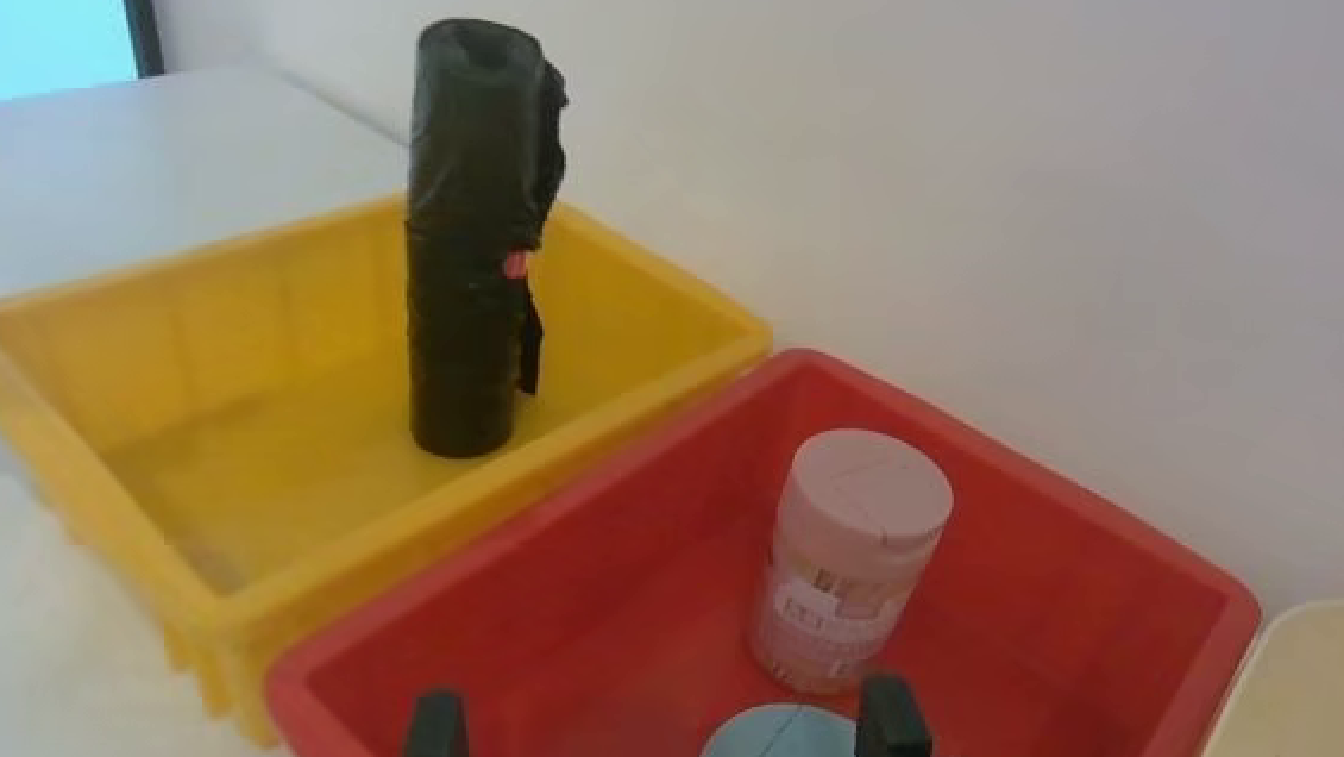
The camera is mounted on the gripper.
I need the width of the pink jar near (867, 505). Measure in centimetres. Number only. 4.4
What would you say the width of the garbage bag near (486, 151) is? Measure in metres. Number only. 0.046
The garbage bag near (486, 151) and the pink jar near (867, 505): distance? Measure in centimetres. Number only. 16.4
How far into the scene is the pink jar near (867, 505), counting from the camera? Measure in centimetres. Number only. 27.3
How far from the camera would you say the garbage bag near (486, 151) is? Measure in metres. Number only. 0.299
